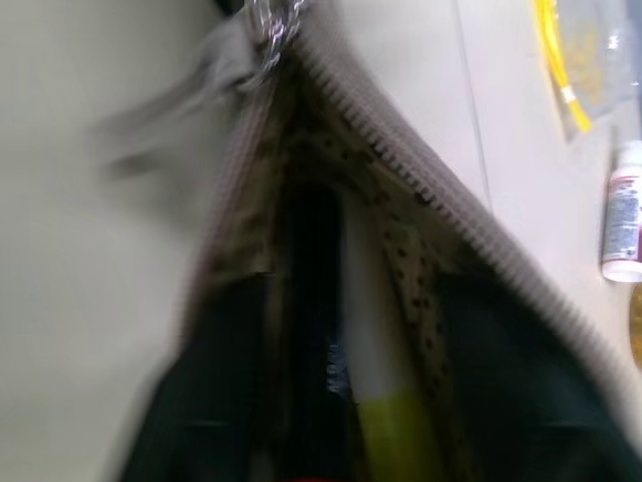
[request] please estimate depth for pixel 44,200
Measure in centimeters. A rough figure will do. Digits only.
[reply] 10
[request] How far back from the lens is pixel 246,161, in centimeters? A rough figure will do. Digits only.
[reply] 9
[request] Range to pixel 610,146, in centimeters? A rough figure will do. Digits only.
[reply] 46
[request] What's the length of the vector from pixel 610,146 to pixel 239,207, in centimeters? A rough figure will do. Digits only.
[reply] 49
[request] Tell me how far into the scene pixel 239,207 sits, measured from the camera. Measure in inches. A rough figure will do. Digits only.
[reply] 4
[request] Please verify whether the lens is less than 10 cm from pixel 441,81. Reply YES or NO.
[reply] NO
